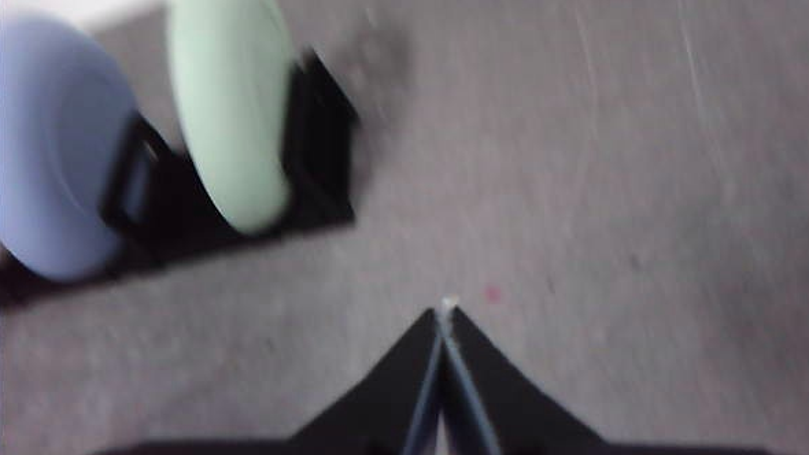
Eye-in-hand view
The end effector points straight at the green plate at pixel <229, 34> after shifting twelve centimetres to the left and three centimetres up.
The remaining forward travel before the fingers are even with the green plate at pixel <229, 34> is twenty-five centimetres.
